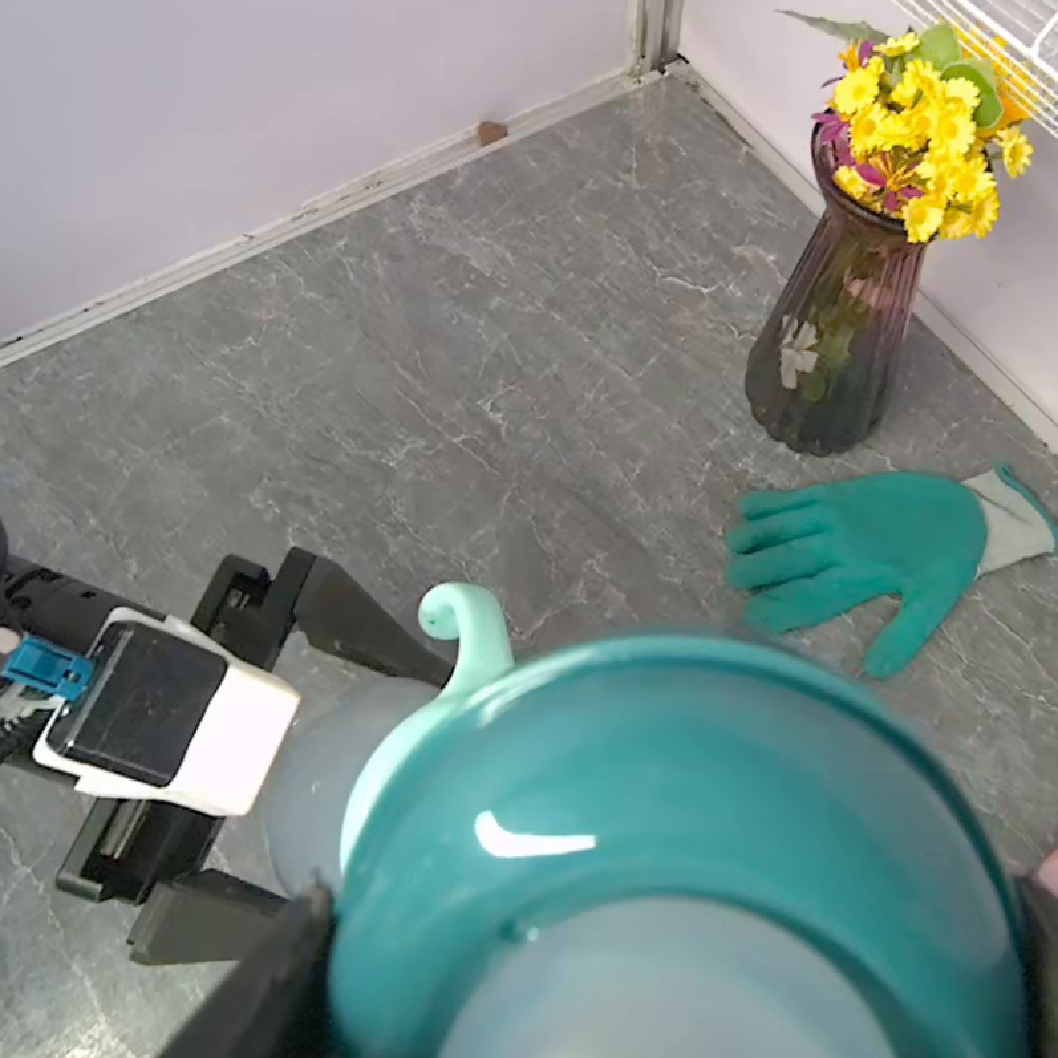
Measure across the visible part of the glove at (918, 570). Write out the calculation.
Real span ≈ 19.5 cm
Edge pixels: (754, 594), (1037, 554)
Apparent span = √((1037 - 754)² + (594 - 554)²) = 286 px
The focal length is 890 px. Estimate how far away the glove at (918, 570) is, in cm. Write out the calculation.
Depth = focal length × real span / apparent span = 890 × 19.5 / 286 = 60.7 cm
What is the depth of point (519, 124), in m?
0.788
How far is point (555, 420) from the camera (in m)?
0.623
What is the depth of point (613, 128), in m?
0.776
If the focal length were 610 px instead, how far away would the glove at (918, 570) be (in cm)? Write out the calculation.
Depth = focal length × real span / apparent span = 610 × 19.5 / 286 = 41.6 cm
